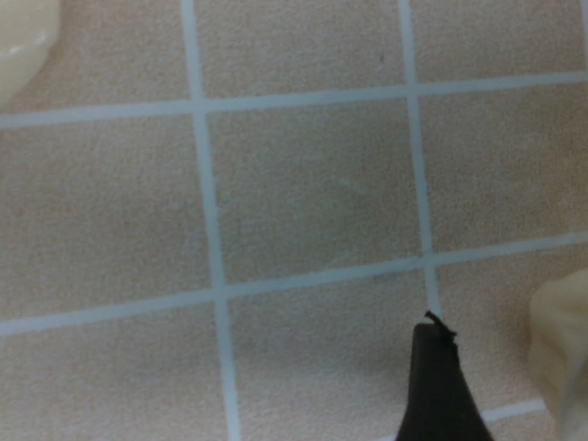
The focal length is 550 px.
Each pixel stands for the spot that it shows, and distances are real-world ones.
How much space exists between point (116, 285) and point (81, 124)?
3.4 centimetres

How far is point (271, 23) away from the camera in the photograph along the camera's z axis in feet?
0.408

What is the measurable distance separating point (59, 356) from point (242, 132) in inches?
2.37

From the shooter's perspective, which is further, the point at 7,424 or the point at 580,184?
the point at 580,184

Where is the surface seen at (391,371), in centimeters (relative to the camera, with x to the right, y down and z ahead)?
(2.3, 3.6, 12.9)

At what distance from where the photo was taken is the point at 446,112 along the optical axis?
131 mm

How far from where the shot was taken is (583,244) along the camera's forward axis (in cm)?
13.7

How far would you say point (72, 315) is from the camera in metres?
0.118

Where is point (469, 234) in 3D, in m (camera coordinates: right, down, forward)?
(0.043, 0.003, 0.132)

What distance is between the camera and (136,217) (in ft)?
0.394

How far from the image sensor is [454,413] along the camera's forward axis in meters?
0.083

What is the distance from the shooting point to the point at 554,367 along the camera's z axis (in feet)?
0.385

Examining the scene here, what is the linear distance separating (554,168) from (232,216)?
81mm

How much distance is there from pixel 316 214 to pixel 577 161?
6.9cm

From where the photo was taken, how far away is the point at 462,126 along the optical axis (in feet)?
0.431

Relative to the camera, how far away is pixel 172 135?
0.121 meters

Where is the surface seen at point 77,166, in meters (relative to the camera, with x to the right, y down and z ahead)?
(-0.044, -0.011, 0.118)

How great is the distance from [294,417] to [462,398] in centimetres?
5.0

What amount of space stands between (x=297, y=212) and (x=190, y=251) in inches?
0.98
